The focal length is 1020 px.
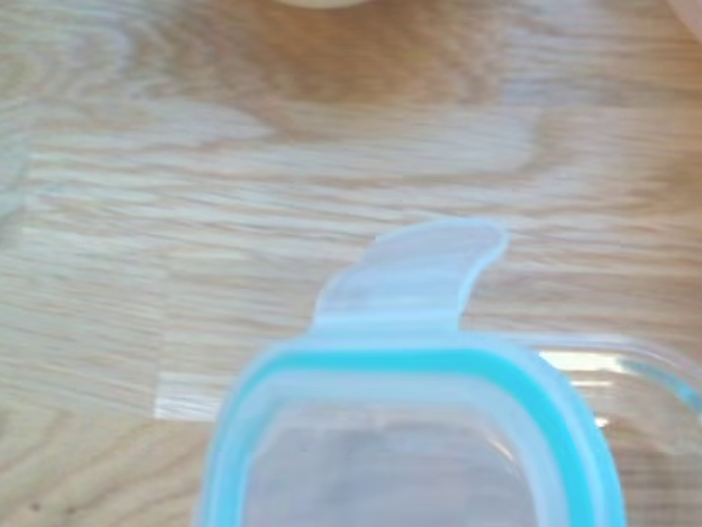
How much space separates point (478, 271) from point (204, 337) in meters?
0.09

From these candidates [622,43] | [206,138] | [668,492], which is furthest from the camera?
[206,138]

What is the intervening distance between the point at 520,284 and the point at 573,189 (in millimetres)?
33

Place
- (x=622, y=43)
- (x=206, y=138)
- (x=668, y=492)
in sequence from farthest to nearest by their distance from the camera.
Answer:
(x=206, y=138) > (x=622, y=43) > (x=668, y=492)

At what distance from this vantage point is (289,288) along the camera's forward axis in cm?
31.6

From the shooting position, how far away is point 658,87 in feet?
1.00

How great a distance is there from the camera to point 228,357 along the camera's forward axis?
1.036 feet

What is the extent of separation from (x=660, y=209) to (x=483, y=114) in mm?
61

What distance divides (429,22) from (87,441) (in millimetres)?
168

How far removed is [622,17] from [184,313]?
0.532ft

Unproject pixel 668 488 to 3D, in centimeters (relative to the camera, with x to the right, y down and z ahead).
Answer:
(9.0, 6.4, 28.3)

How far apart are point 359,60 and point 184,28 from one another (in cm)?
5.9

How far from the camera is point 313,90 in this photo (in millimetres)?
326

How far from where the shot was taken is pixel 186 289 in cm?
32.2

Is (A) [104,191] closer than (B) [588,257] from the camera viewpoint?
No

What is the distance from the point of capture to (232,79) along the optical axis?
33.2 centimetres

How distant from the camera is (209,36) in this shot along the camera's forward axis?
0.34m

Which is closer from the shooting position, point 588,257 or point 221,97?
point 588,257

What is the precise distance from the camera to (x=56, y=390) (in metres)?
0.33

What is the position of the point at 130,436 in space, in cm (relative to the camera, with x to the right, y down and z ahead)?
(-6.8, 5.3, 31.7)

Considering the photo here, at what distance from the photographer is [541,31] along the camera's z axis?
315 mm

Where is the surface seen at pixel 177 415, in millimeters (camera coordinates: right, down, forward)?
(-53, 47, 316)

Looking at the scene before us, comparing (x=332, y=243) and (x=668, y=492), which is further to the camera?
(x=332, y=243)
